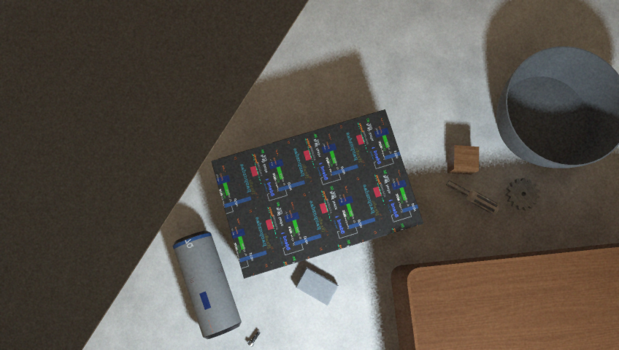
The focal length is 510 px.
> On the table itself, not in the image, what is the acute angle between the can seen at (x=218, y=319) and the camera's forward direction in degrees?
Roughly 19 deg.
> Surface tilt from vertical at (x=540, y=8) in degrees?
Roughly 90 deg.
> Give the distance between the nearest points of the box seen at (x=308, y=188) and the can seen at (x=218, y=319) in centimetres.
Roughly 2.9 cm.
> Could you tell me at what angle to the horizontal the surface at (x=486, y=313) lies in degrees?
Roughly 0 deg.
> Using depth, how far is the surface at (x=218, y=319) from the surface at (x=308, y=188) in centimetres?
Roughly 20.1 cm.
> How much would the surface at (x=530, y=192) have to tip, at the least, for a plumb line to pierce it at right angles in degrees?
Roughly 0 deg.
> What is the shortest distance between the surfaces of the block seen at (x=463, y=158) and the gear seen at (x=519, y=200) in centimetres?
Roughly 5.3 cm.
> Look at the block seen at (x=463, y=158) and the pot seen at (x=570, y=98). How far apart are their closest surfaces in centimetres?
Roughly 3.7 cm.
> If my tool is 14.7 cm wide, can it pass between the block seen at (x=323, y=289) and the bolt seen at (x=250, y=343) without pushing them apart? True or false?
False.
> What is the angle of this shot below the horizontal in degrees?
Roughly 81 deg.
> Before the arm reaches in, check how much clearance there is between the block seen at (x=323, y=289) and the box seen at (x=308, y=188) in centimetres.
Roughly 1.0 cm.
